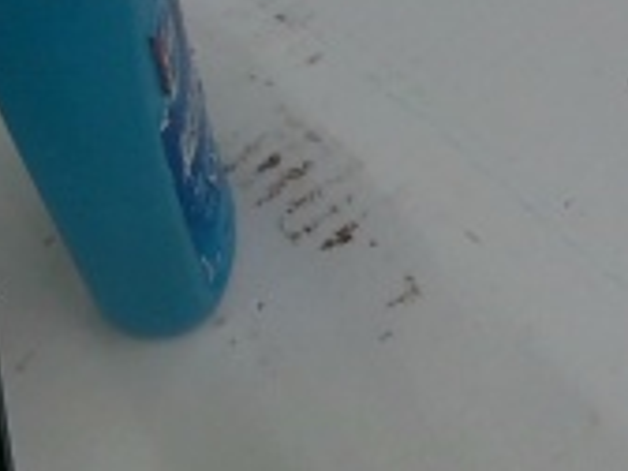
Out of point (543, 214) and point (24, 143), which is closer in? point (24, 143)
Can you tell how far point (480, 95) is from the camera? ~33.5 centimetres
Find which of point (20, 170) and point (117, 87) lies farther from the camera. point (20, 170)
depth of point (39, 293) ~28.6 centimetres
